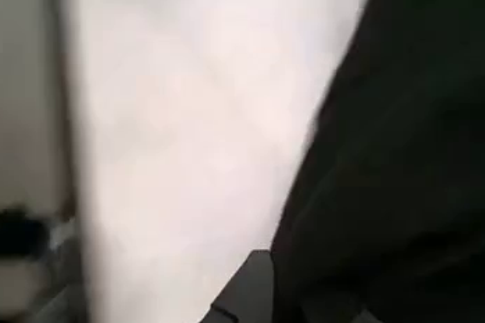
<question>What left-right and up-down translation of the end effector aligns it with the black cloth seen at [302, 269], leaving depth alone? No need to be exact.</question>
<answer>right by 0 centimeters; up by 1 centimeter</answer>
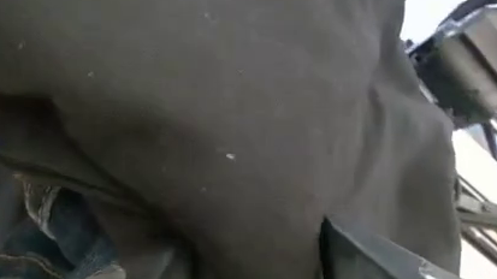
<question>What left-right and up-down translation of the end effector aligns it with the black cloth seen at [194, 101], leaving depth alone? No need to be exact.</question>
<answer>left by 2 centimeters; up by 4 centimeters</answer>
